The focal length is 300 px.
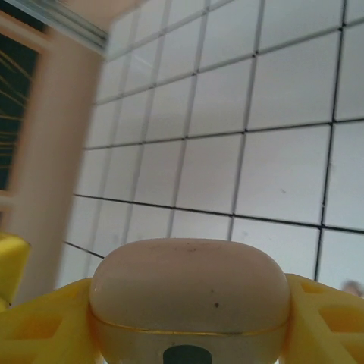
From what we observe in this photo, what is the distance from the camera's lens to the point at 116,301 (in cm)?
6.9

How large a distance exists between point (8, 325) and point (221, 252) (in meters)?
0.051

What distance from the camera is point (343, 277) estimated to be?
0.252m

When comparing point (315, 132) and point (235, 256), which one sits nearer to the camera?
point (235, 256)

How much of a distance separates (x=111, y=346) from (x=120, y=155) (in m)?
0.484

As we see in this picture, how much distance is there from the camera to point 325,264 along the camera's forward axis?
0.867 feet

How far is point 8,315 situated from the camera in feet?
0.226

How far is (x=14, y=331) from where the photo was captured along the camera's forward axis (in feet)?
0.209

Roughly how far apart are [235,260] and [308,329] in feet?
0.067

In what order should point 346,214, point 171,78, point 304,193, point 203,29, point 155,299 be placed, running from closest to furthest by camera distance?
point 155,299
point 346,214
point 304,193
point 203,29
point 171,78

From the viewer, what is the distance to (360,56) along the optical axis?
28.0cm

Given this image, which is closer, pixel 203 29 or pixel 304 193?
pixel 304 193

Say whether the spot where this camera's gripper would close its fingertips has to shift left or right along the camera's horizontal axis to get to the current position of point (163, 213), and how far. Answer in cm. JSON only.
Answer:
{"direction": "left", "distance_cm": 2.8}

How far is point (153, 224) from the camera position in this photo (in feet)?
1.437

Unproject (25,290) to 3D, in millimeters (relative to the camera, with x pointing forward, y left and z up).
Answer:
(635, 336, -232)

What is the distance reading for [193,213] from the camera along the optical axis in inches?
15.27

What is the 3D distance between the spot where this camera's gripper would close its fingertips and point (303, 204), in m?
0.228

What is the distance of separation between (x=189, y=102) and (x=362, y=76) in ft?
0.735

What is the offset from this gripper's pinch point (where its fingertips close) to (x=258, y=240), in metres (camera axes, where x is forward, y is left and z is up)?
(0.222, -0.078, -0.027)

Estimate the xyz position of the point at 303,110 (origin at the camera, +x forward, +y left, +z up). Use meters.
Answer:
(0.309, -0.126, 0.074)

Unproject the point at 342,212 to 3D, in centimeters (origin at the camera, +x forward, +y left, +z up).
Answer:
(26.3, -14.2, -2.7)

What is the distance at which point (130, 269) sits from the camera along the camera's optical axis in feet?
0.234

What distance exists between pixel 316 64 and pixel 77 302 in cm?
32.5

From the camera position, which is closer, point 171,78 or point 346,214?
point 346,214

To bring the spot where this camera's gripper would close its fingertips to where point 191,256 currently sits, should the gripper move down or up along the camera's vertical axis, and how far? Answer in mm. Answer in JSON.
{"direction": "up", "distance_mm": 17}

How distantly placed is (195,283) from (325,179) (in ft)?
0.823

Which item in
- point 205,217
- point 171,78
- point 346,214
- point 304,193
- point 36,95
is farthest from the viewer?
point 36,95
